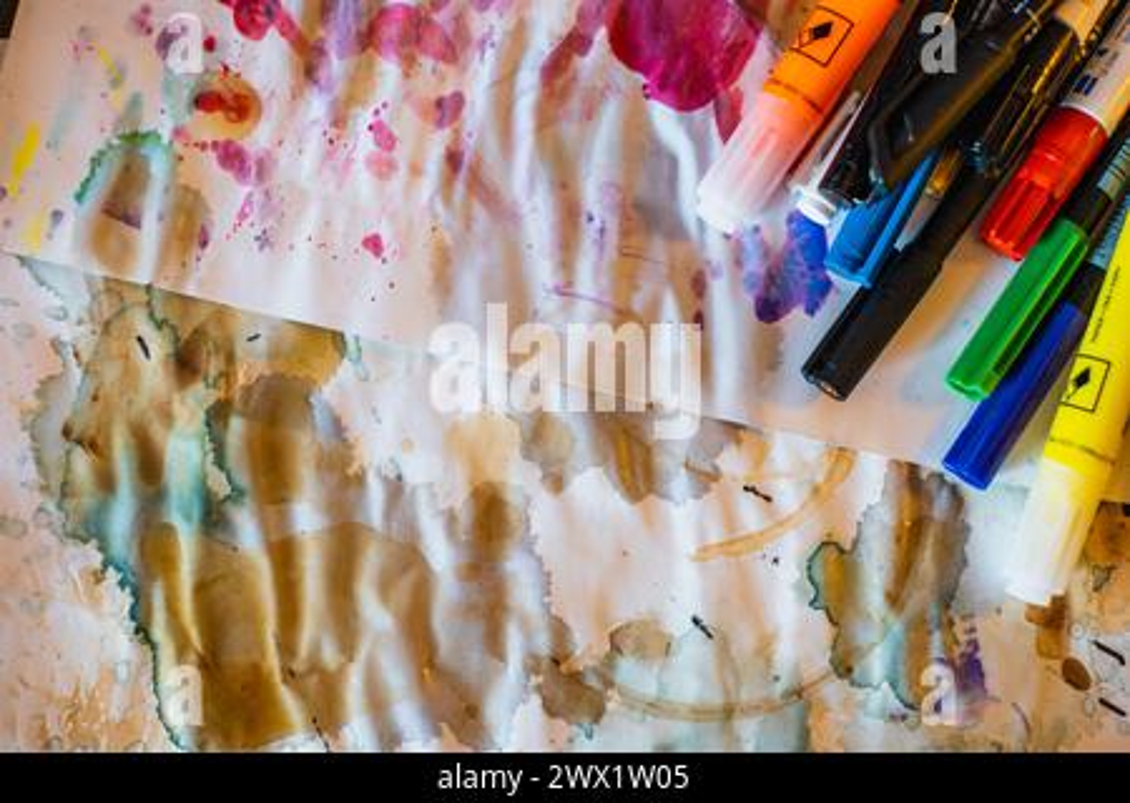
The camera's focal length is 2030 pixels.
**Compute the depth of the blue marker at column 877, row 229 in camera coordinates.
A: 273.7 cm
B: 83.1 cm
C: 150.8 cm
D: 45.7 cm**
D

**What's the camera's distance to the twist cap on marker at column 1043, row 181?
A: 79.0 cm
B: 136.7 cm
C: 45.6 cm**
C

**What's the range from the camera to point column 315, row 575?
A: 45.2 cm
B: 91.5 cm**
A

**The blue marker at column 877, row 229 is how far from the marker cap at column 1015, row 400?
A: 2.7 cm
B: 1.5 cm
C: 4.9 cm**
C

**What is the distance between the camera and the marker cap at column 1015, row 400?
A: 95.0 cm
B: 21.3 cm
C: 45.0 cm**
C

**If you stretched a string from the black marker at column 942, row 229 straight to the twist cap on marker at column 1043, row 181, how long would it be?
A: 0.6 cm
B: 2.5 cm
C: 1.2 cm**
B

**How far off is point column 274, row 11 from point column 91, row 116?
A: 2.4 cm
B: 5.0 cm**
B

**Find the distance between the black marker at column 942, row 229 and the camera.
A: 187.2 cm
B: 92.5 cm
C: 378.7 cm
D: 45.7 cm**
D

